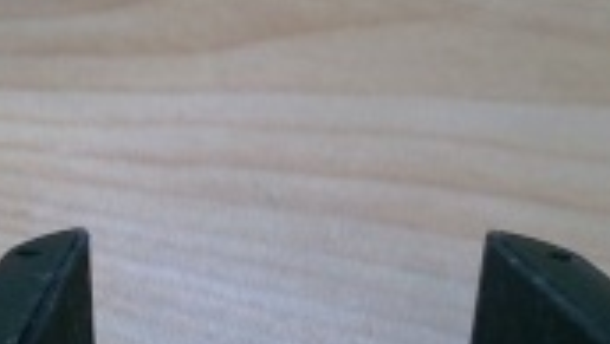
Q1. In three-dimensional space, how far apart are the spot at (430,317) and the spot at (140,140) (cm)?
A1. 7

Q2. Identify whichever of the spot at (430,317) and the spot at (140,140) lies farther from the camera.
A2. spot at (140,140)

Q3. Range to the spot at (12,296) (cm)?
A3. 8

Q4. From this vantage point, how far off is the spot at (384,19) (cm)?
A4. 17

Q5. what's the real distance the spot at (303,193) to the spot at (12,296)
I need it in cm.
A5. 7

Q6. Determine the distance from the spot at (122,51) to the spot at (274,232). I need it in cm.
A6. 6

